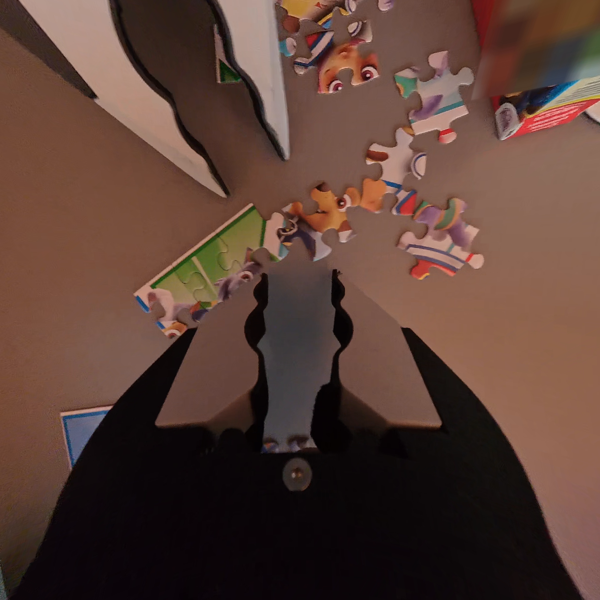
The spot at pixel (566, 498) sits 16.1 cm from the camera.
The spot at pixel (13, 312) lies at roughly 17.2 cm from the camera.
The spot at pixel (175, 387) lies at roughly 7.1 cm from the camera.
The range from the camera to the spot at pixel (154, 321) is 16.9 cm.
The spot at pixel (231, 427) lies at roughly 6.7 cm from the camera.
